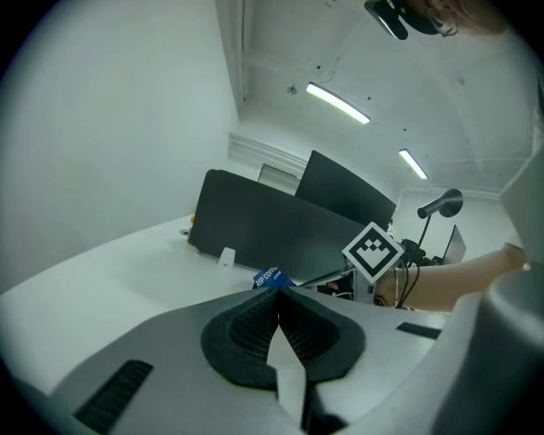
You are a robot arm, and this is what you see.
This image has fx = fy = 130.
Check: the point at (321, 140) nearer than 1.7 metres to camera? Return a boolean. False
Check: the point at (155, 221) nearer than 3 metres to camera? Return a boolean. True
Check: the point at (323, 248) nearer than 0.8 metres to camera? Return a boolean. True
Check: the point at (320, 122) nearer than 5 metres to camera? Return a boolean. True
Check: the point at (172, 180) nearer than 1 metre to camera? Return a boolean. False
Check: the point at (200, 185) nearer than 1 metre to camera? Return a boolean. False
